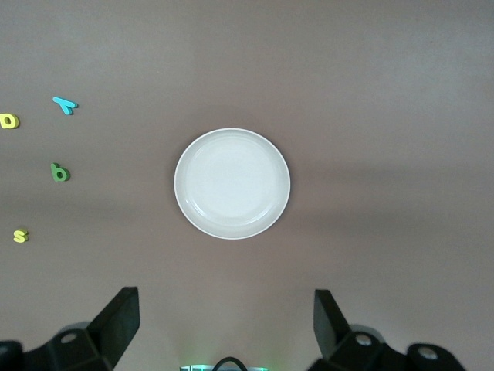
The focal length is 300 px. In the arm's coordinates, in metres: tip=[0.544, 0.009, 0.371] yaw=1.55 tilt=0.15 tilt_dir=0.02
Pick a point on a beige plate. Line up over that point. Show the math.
Beige plate: pixel (232, 183)
Going straight down, the gripper lands at: (239, 166)
Offset right in the image ≈ -0.012 m
Offset up in the image ≈ -0.031 m
Image right, in the arm's axes = (cos(yaw), sin(yaw)) = (cos(1.55), sin(1.55)) = (0.021, 1.000)
Image up, in the arm's axes = (-sin(yaw), cos(yaw)) = (-1.000, 0.021)
Move = offset right · image right + offset up · image up = -0.012 · (0.021, 1.000) + (-0.031) · (-1.000, 0.021) = (0.031, -0.013) m
New position = tip + move = (0.544, 0.009) + (0.031, -0.013) = (0.575, -0.004) m
Distance to move = √(0.031² + (-0.013)²) = 0.034 m
Lined up before moving (within 0.02 m)? 0.034 ≥ 0.02, so no
